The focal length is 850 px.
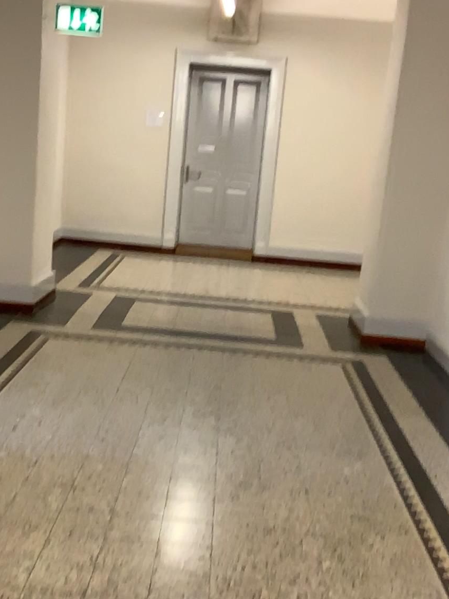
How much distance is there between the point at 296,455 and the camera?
411 centimetres

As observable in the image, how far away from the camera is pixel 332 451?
13.9 ft

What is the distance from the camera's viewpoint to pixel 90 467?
147 inches

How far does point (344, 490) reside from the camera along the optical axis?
376 centimetres

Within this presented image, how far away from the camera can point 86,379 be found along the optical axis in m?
4.95

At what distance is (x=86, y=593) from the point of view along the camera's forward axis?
2731 mm
